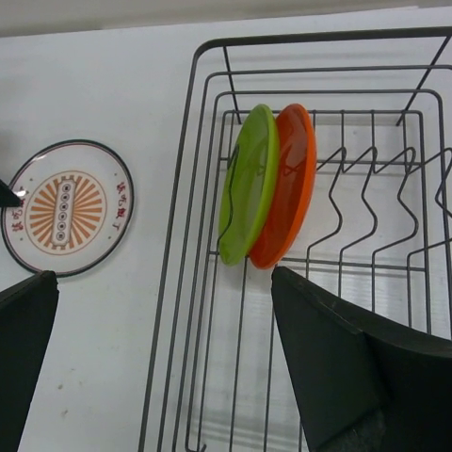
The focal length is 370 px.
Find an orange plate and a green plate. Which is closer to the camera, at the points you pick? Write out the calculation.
Orange plate: pixel (295, 179), depth ≈ 28.3 cm
Green plate: pixel (249, 187), depth ≈ 32.4 cm
Comparison: 28.3 < 32.4
Closer to the camera: orange plate
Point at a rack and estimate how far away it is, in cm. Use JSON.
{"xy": [385, 239], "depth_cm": 38.0}
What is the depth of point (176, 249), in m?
0.429
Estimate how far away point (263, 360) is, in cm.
37.4
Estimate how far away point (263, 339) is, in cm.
37.9
